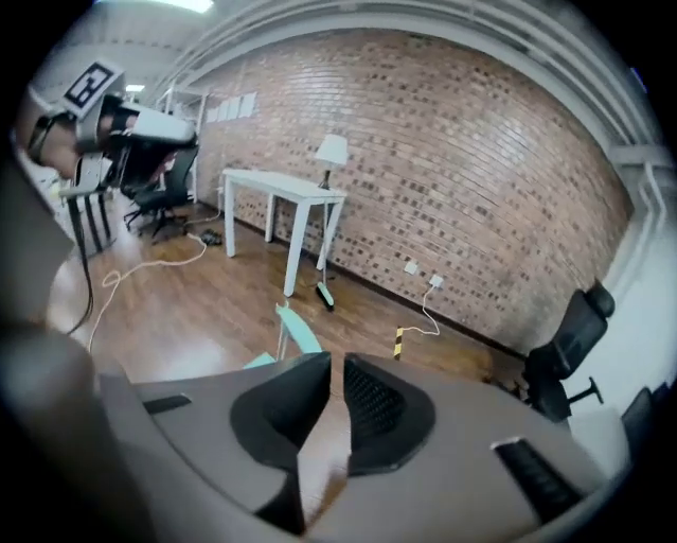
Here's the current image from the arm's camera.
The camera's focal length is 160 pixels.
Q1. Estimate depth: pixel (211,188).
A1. About 1782 millimeters from the camera.

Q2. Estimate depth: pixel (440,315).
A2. About 1302 millimeters from the camera.

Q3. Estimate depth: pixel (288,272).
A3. About 1021 millimeters from the camera.

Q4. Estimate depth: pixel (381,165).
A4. About 1021 millimeters from the camera.

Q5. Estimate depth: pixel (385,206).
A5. About 1140 millimeters from the camera.

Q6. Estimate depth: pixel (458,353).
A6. About 1043 millimeters from the camera.

